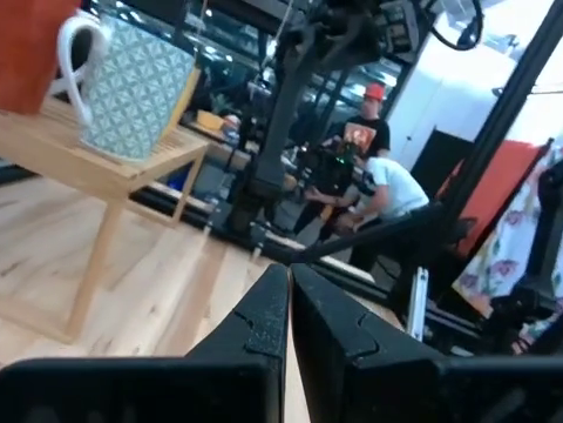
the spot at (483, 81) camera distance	548.2 cm
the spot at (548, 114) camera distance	376.7 cm
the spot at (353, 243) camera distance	78.7 cm
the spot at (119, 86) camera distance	31.4 cm
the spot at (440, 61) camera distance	560.4 cm
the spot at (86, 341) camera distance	34.8 cm
